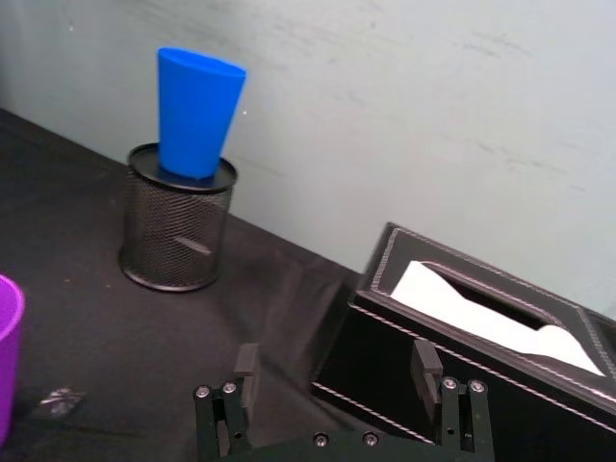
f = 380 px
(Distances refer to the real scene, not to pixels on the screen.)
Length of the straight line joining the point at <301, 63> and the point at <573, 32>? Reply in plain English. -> Straight-line distance, the point at <301, 63> to the point at <573, 32>: 0.399 meters.
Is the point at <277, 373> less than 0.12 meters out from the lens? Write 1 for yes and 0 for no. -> 0
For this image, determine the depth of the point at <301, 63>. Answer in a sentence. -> Relative to the camera, the point at <301, 63> sits at a depth of 0.649 meters.
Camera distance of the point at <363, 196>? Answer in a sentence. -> From where the picture was taken, the point at <363, 196> is about 0.708 meters away.
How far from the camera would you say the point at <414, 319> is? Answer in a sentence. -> Looking through the camera, the point at <414, 319> is about 0.215 meters away.
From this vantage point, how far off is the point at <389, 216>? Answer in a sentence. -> The distance from the camera to the point at <389, 216> comes out to 0.708 meters.
